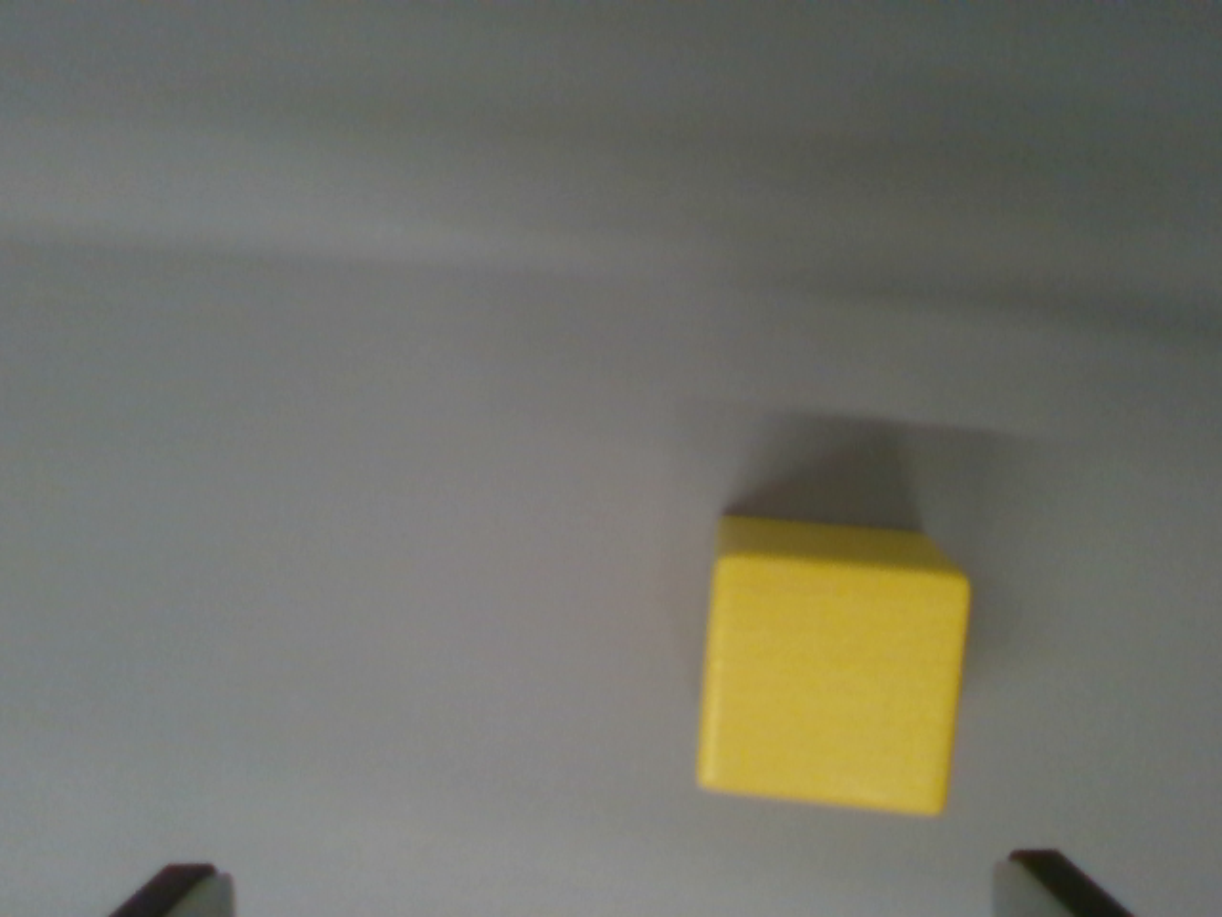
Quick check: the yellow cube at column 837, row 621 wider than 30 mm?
yes
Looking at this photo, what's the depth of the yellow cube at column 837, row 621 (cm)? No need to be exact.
About 20 cm.
